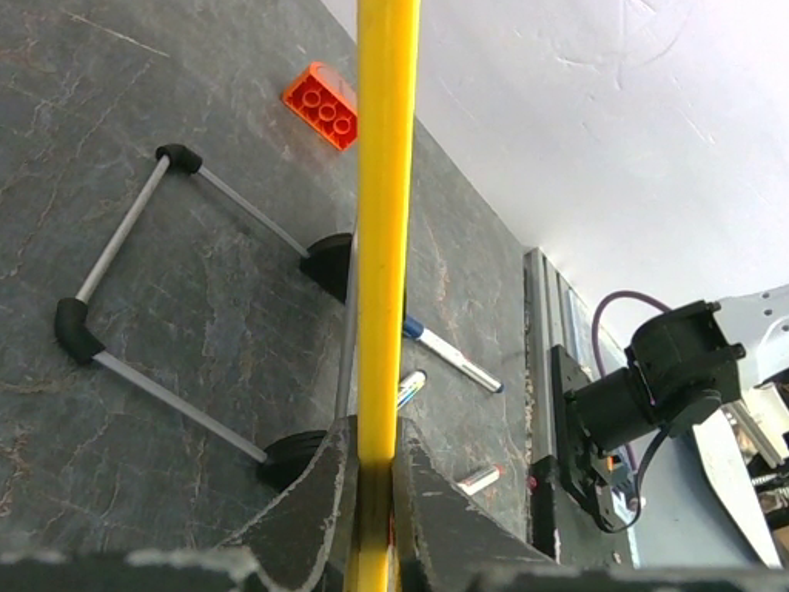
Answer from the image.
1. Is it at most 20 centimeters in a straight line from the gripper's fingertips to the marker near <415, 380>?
No
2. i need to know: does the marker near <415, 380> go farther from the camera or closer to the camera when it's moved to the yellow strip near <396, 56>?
closer
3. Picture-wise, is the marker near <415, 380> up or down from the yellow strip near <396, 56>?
down
